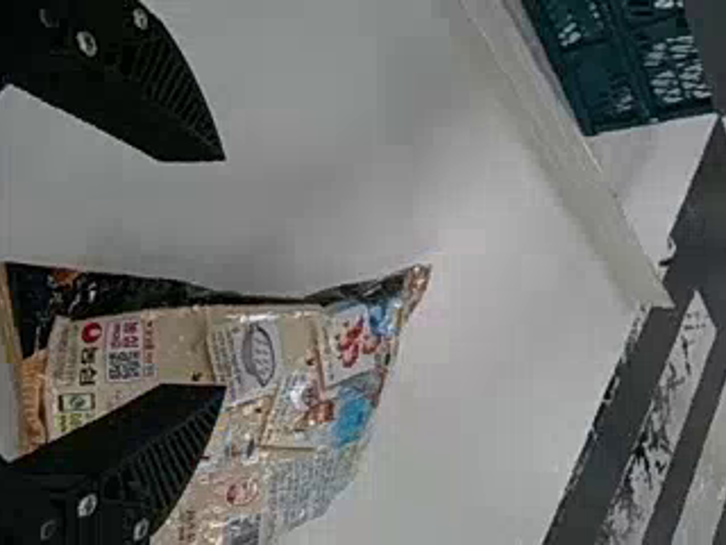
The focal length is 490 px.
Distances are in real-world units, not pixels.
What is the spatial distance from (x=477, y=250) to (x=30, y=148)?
0.32 meters

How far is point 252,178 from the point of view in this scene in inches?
12.19

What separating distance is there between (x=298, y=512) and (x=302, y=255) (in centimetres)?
15.4

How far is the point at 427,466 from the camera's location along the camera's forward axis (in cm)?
40.0

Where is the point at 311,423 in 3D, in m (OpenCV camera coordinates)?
(-0.026, 0.077, 0.254)

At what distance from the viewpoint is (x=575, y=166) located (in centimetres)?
45.4

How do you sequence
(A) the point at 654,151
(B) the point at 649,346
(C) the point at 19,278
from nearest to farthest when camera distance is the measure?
(C) the point at 19,278
(A) the point at 654,151
(B) the point at 649,346

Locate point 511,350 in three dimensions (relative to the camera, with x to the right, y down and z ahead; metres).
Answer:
(0.139, 0.073, 0.452)

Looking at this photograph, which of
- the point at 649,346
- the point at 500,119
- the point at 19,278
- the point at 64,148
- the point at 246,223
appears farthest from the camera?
the point at 649,346

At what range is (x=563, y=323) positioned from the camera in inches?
19.49

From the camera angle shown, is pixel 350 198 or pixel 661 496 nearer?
pixel 350 198

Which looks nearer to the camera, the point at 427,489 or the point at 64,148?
the point at 64,148

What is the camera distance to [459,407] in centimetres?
41.7

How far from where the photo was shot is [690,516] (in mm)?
2523

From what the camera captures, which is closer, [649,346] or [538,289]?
[538,289]

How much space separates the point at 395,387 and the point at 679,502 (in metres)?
2.83

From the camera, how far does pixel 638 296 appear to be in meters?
0.55

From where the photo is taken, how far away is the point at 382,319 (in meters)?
0.27

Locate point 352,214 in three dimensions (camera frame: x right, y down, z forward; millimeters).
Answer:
(-7, -41, 350)

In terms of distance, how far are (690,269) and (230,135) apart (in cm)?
266.6

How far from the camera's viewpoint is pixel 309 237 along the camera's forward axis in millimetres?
333

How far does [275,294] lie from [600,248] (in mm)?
373

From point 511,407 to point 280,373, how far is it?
0.955ft
